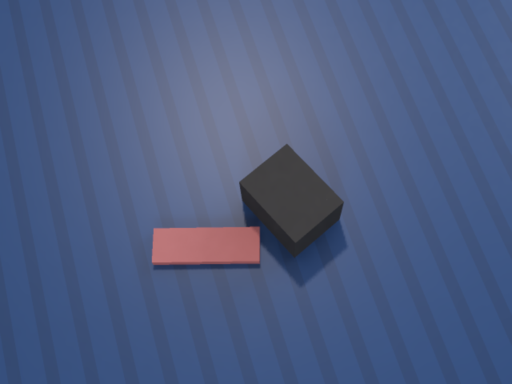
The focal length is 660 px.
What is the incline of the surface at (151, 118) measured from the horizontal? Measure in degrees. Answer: 0
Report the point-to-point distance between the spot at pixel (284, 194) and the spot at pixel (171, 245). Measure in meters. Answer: 0.113
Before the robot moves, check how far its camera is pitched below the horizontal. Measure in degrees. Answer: 69
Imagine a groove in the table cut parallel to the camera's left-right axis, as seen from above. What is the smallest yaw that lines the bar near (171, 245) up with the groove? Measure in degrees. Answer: 0
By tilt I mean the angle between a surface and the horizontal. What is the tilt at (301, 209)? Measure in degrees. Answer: 0
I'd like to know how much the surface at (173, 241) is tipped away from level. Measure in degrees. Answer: 0
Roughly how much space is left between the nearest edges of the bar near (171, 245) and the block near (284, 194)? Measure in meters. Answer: 0.006
